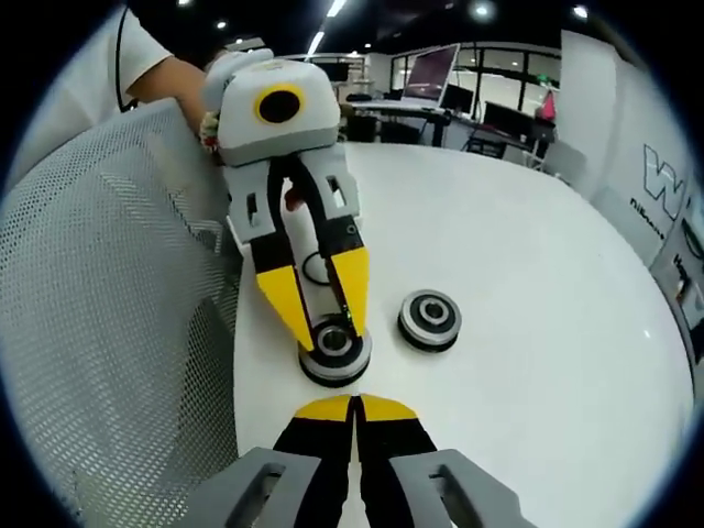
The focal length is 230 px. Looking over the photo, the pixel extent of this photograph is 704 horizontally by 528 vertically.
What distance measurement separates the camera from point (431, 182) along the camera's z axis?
348 mm

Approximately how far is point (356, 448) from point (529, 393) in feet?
0.416

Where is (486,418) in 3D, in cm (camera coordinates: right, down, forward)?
(8.3, 8.7, 11.0)

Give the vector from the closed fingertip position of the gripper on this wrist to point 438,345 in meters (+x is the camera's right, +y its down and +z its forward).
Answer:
(0.048, -0.021, 0.008)

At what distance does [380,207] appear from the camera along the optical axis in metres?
0.269

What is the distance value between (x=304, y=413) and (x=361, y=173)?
0.350 m

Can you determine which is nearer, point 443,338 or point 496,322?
point 443,338

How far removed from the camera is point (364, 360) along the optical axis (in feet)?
0.405

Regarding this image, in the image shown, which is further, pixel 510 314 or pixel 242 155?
pixel 510 314

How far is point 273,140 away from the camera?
0.104 meters

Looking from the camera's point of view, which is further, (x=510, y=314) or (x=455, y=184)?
(x=455, y=184)

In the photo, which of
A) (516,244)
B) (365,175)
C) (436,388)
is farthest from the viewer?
(365,175)

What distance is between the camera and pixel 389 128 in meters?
2.423

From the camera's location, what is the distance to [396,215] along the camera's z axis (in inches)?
10.21

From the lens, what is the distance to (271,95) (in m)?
0.086

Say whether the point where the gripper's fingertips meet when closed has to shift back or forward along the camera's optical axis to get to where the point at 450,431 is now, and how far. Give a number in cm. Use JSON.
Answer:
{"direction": "back", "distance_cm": 1.9}

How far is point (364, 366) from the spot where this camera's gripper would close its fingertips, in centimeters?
1.3

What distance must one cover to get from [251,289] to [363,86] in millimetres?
4529

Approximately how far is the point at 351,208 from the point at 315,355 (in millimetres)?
85

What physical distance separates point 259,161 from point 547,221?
0.465 meters

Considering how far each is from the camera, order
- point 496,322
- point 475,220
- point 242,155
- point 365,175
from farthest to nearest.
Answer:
point 365,175, point 475,220, point 496,322, point 242,155

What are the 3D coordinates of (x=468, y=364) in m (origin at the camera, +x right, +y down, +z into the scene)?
(0.076, 0.057, 0.137)

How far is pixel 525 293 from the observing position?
0.610 ft

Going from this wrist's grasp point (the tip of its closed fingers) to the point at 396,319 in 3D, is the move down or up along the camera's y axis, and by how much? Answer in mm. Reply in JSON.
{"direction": "up", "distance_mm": 34}

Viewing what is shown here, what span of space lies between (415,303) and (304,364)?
8.0 cm

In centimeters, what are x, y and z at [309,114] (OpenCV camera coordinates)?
(-2.4, -9.0, 10.1)

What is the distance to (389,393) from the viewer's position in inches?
4.90
